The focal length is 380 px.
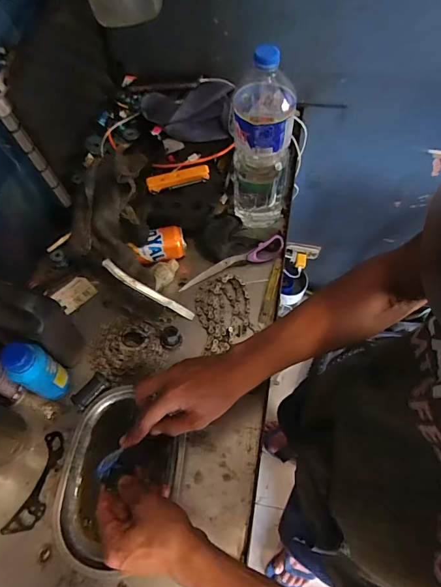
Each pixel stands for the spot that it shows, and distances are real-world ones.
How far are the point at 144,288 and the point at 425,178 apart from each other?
32.15 inches

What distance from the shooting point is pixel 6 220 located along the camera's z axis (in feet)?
1.913

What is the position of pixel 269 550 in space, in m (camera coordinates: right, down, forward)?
(0.151, 0.787, 1.193)

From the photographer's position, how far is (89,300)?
2.164 ft

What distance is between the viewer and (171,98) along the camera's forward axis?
760mm

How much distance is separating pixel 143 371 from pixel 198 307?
135 millimetres

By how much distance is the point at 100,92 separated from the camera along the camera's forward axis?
2.452 feet

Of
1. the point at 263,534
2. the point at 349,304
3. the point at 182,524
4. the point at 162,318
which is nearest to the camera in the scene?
the point at 182,524

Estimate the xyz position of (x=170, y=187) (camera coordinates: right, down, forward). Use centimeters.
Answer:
(-8.8, -18.9, 67.2)

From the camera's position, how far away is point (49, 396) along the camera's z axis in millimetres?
565

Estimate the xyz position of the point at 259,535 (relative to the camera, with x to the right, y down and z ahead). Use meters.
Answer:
(0.121, 0.754, 1.212)

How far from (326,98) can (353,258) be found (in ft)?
2.061

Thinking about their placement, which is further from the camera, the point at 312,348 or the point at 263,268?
the point at 263,268

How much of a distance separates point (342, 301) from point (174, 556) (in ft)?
1.036

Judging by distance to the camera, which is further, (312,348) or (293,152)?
(293,152)

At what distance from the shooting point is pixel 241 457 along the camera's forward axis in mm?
541

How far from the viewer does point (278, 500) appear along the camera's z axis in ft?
4.099

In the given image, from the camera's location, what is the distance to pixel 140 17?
305mm

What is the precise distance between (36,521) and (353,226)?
3.535 ft

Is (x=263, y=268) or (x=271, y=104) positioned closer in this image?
(x=271, y=104)

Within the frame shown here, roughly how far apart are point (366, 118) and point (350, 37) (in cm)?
21.0

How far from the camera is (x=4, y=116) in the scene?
46.4 cm

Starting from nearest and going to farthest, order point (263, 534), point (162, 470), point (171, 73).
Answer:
point (162, 470), point (171, 73), point (263, 534)
